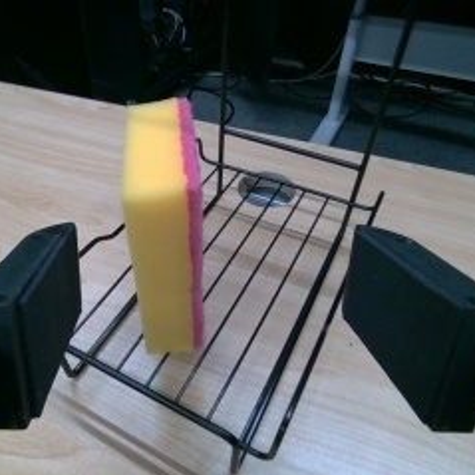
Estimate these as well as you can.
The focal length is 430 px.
The sponge at <161, 189> has a width of 29mm.
The sponge at <161, 189> is at a depth of 155mm.
Measured end to end, the sponge at <161, 189> is approximately 125mm.
